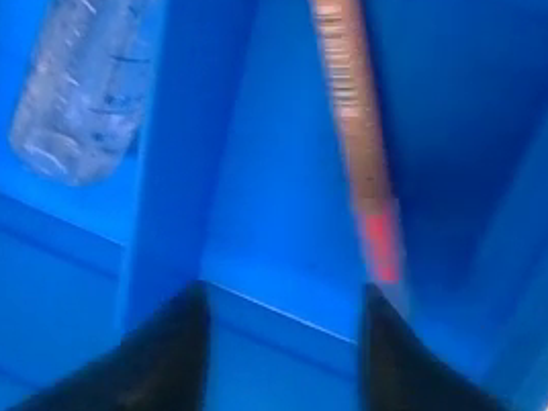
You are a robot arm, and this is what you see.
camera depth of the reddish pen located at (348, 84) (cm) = 20.3
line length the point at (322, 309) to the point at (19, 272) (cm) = 10.1
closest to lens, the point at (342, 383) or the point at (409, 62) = point at (342, 383)
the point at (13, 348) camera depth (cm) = 25.0
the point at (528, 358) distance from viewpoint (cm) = 13.9
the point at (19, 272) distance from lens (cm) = 27.0
